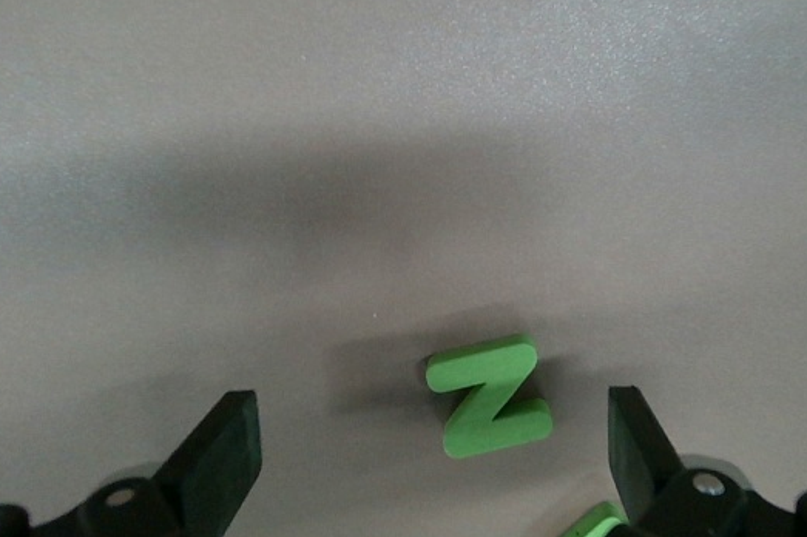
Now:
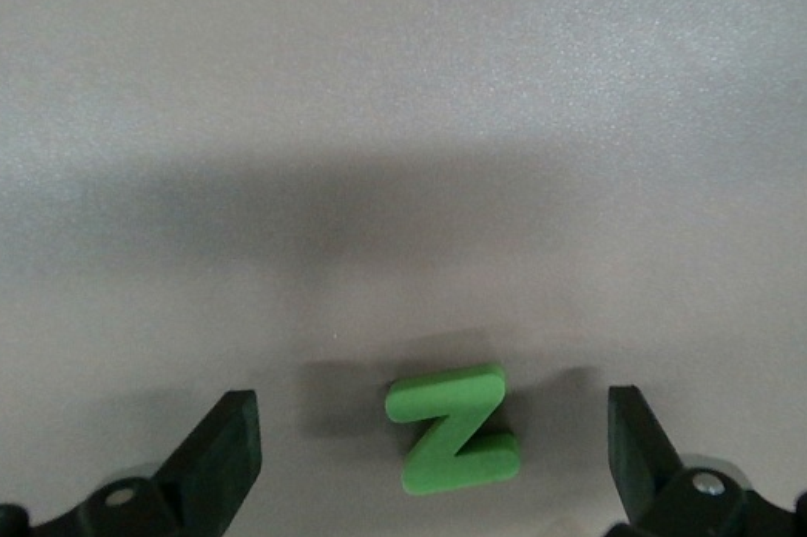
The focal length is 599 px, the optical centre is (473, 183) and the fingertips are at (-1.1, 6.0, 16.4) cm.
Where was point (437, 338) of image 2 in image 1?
[470, 313]
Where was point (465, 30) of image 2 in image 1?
[486, 21]
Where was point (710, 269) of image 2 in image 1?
[721, 237]
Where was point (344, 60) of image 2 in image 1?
[373, 54]
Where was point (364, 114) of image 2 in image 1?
[394, 105]
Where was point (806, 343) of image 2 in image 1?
out of view
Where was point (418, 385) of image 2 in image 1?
[455, 357]
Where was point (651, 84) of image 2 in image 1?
[663, 66]
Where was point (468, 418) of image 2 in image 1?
[503, 386]
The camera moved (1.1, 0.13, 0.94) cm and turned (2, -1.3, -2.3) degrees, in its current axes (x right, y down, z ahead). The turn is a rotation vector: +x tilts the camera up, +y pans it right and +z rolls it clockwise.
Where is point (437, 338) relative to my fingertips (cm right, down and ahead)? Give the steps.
Match in image 1: (470, 313)
Lens distortion: small
With the camera's turn undone = (470, 313) rotated by (-2, 1.3, 2.3) degrees = (478, 335)
Shift in x = 478 - 437 = 41 px
Pixels from centre = 478 - 473 = 5 px
Depth = (focal length * move right - pixels from centre * move ahead) / shift = (599 * 1.1 - 5 * 0.94) / 41 = (658.9 - 4.7) / 41 = 654.2 / 41 = 16.0 cm
Right of the camera = (x - centre x) * depth / focal length = (437 - 473) * 16.0 / 599 = -1.0 cm
Down from the camera = (y - centre y) * depth / focal length = (338 - 183) * 16.0 / 599 = 4.1 cm
Offset = (right, down, depth) - fingertips = (-1.0, 4.1, 16.0) - (-1.1, 6.0, 16.4) = (0.1, -1.9, -0.4) cm
Between the fingers? no
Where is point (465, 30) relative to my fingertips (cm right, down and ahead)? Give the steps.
Match in image 1: (486, 21)
Lens distortion: small
With the camera's turn undone = (486, 21) rotated by (-2, 1.3, 2.3) degrees = (505, 44)
Shift in x = 505 - 465 = 40 px
Pixels from centre = 505 - 473 = 32 px
Depth = (focal length * move right - pixels from centre * move ahead) / shift = (599 * 1.1 - 32 * 0.94) / 40 = (658.9 - 30.08) / 40 = 628.82 / 40 = 15.7 cm
Right of the camera = (x - centre x) * depth / focal length = (465 - 473) * 15.7 / 599 = -0.2 cm
Down from the camera = (y - centre y) * depth / focal length = (30 - 183) * 15.7 / 599 = -4.0 cm
Offset = (right, down, depth) - fingertips = (-0.2, -4.0, 15.7) - (-1.1, 6.0, 16.4) = (0.9, -10.0, -0.7) cm
Between the fingers? no
